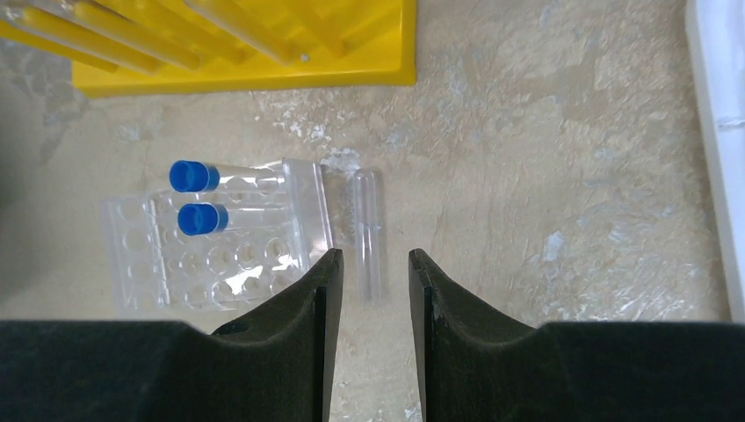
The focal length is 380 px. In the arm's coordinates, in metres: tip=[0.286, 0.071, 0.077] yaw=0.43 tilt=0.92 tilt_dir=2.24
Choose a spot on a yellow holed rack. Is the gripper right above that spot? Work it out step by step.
Yellow holed rack: pixel (143, 46)
Where the gripper would land: (412, 242)
Error right in the picture ≈ -0.128 m
Error up in the picture ≈ 0.103 m
Picture right, in the arm's axes = (cos(yaw), sin(yaw)) = (cos(0.43), sin(0.43)) = (0.909, 0.417)
Picture up, in the arm's axes = (-sin(yaw), cos(yaw)) = (-0.417, 0.909)
Move = error right × picture right + error up × picture up = -0.128 × (0.909, 0.417) + 0.103 × (-0.417, 0.909) = (-0.159, 0.040) m
New position = tip + move = (0.286, 0.071) + (-0.159, 0.040) = (0.127, 0.111) m
Distance to move = √((-0.159)² + 0.040²) = 0.164 m
Lined up (within 0.02 m)? 0.164 ≥ 0.02, so no
